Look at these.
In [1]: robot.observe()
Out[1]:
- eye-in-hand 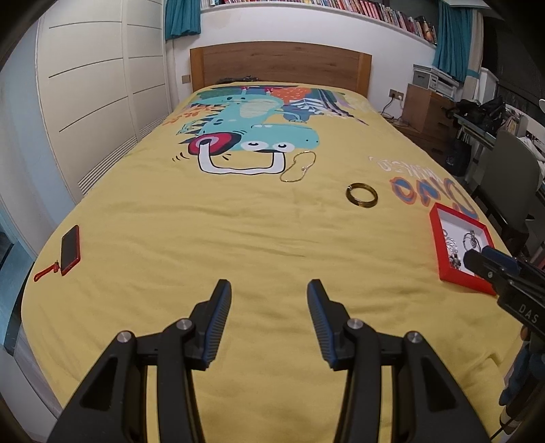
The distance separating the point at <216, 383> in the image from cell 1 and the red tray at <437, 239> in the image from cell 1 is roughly 0.476 m.
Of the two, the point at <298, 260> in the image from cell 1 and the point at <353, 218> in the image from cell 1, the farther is the point at <353, 218> in the image from cell 1.
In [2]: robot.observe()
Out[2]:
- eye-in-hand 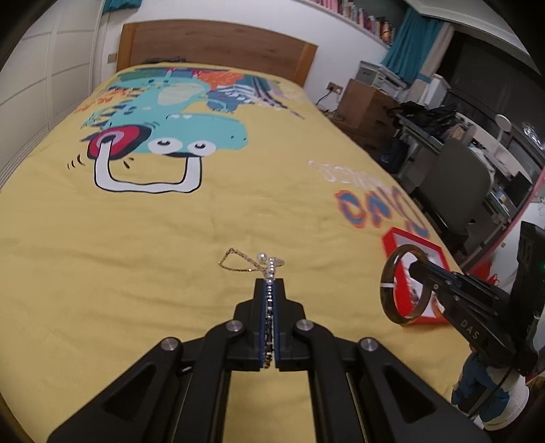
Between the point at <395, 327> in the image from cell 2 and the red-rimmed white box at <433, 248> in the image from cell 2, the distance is 0.282 m.
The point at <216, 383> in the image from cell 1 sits 0.199 m from the camera.
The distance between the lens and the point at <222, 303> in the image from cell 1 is 0.099 m.
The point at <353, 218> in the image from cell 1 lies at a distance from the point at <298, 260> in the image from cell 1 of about 0.155 m.
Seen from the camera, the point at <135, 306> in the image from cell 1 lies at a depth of 0.265 m.
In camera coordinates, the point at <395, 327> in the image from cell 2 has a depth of 0.271 m.
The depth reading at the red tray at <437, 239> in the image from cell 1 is 0.341 m.
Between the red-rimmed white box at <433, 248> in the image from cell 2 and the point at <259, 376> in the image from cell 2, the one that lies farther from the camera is the red-rimmed white box at <433, 248> in the image from cell 2.
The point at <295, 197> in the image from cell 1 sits 0.433 m from the camera.
